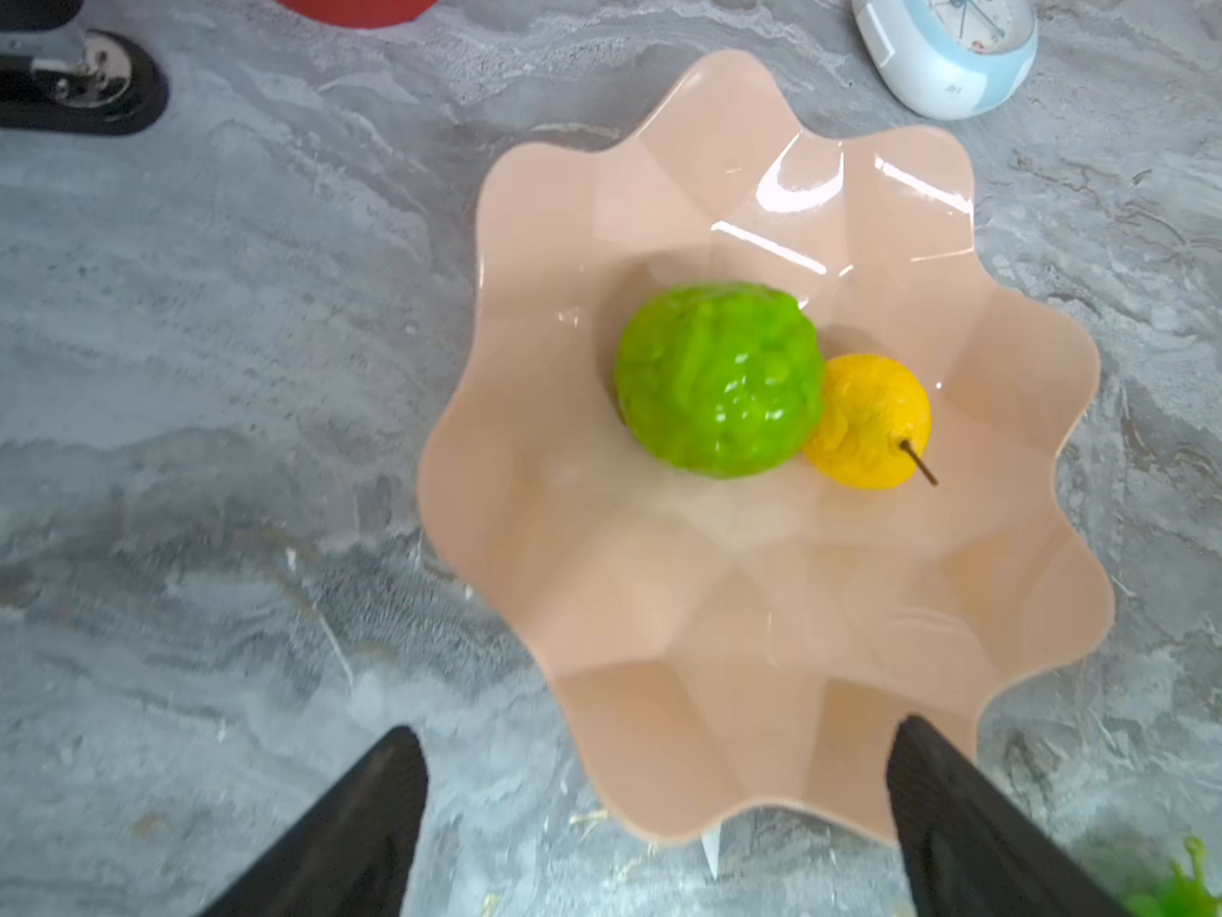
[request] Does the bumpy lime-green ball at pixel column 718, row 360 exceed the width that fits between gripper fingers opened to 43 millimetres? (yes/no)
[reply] Yes
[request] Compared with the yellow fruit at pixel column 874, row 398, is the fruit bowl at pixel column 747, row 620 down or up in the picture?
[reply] Down
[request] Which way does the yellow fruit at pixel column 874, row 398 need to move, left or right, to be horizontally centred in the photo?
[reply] Left
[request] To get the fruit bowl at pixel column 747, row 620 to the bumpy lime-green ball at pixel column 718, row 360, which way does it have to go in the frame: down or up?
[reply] Up
